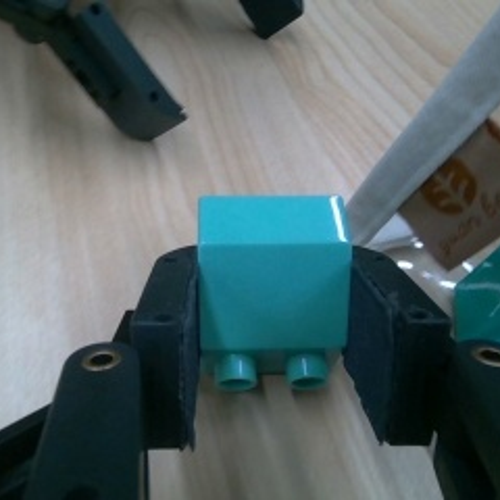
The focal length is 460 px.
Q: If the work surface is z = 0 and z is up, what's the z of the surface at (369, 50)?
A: 0.0 cm
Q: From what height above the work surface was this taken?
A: 10.7 cm
